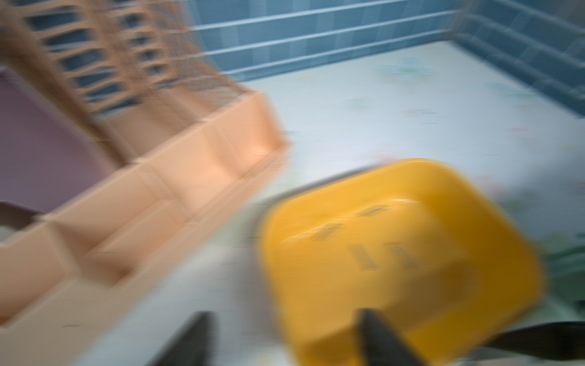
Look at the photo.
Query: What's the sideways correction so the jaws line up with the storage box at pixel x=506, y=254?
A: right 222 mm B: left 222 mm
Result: A
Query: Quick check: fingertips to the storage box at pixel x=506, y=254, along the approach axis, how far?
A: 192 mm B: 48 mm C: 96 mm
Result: C
